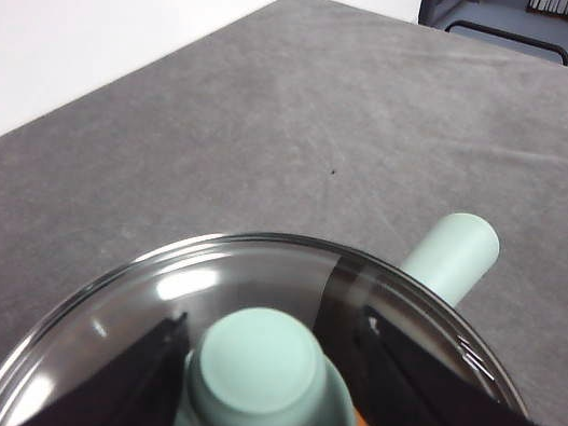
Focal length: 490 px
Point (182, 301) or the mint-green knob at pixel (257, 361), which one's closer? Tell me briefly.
Going with the mint-green knob at pixel (257, 361).
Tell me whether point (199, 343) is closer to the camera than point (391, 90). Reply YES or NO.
YES
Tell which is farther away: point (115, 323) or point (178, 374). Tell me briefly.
Point (115, 323), by depth.
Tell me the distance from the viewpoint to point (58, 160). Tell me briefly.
45.0 centimetres from the camera.
